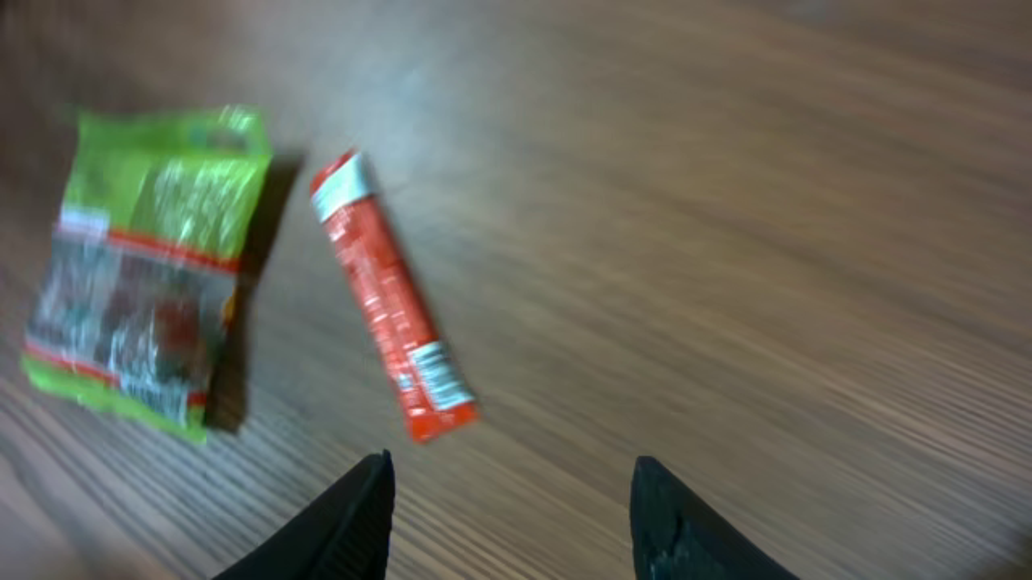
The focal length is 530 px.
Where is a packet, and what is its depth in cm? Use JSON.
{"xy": [134, 306], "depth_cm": 27.3}
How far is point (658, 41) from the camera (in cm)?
25.2
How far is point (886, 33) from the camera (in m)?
0.230
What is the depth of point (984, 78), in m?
0.220
